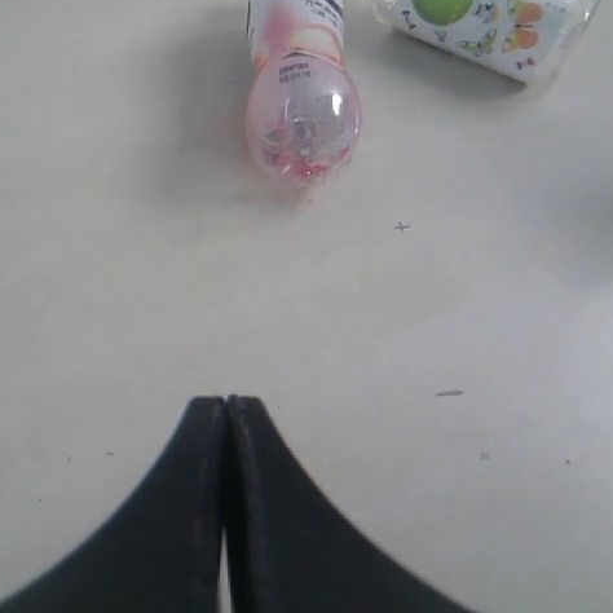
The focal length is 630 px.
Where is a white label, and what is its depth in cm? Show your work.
Pixel: (286, 21)
Opposite edges: (247, 30), (343, 30)
Size in the image = 343 − 247 = 96 px
Actual size ≈ 6.0 cm
Depth = focal length × actual size ÷ size in the image = 630 × 6.0 ÷ 96 = 39.4 cm
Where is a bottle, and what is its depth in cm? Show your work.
Pixel: (303, 102)
Opposite edges: (250, 93), (356, 93)
Size in the image = 356 − 250 = 106 px
Actual size ≈ 5.9 cm
Depth = focal length × actual size ÷ size in the image = 630 × 5.9 ÷ 106 = 35.1 cm
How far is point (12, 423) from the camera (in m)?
0.286
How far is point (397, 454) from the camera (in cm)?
29.0
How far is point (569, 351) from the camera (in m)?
0.331
